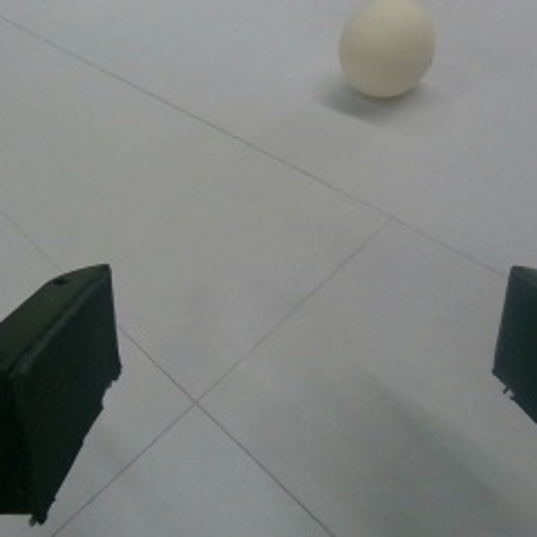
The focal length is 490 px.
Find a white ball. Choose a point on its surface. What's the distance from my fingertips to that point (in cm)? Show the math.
Where the fingertips would meet: at (299, 296), depth ≈ 11.2 cm
White ball: at (388, 39), depth ≈ 19.0 cm
Ahead = object depth − fingertip depth = 19.0 − 11.2 = 7.8 cm
Right of the fingertips ≈ 4.1 cm
Down from the fingertips ≈ -9.6 cm
Total distance = √(ahead² + right² + down²) = √(7.8² + 4.1² + (-9.6)²) = 13.0 cm
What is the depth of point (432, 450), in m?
0.119
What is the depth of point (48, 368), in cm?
7.0
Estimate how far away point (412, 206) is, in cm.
17.3
